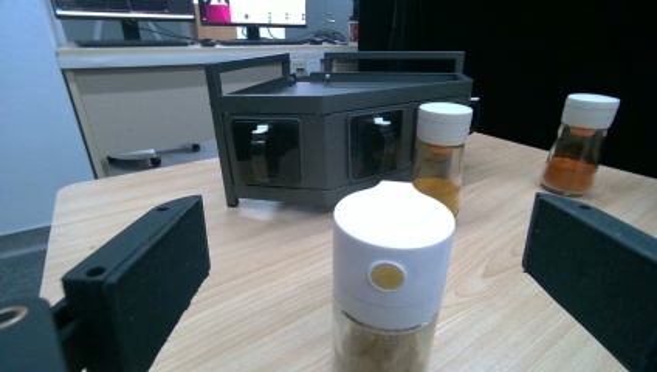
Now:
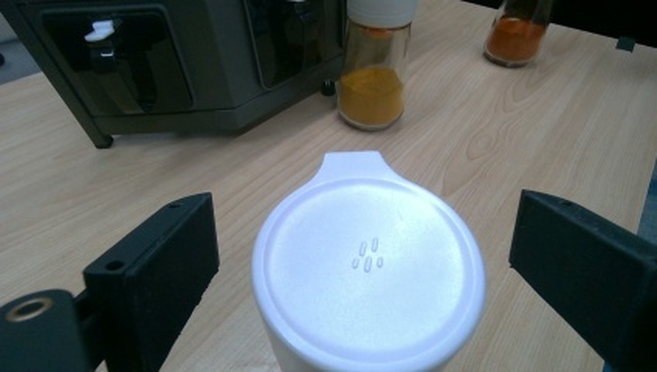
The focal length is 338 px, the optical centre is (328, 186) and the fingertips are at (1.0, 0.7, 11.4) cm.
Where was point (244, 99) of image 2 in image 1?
[334, 185]
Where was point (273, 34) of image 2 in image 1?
[363, 145]
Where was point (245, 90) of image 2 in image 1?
[337, 179]
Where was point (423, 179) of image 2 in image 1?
[467, 262]
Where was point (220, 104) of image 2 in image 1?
[318, 185]
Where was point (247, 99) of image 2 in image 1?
[337, 185]
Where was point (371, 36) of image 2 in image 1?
[433, 151]
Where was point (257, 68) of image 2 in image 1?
[348, 165]
